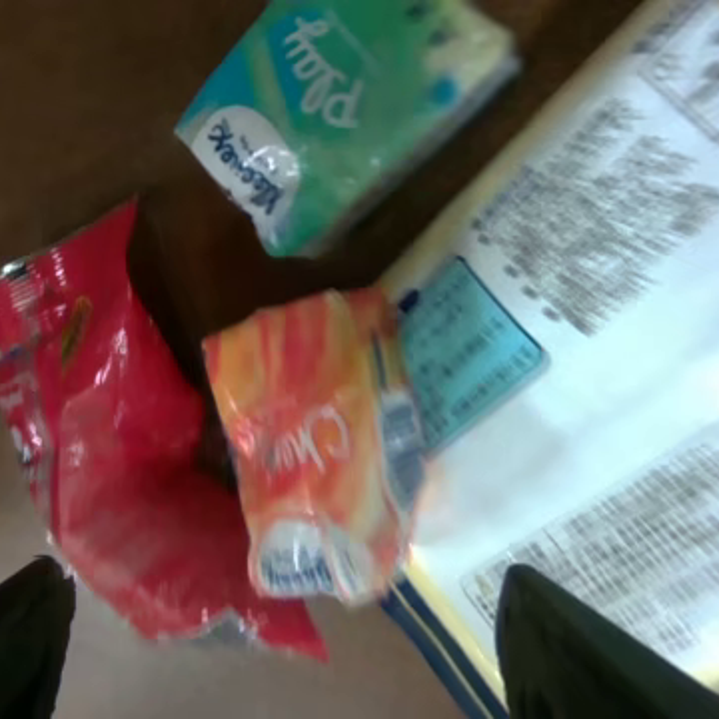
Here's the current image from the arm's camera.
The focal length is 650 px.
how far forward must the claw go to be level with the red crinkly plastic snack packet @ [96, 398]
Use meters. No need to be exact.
about 0.10 m

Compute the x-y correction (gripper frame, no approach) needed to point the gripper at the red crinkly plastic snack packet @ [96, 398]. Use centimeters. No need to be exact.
5 cm left, 2 cm down

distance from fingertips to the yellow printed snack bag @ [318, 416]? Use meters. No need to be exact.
about 0.06 m

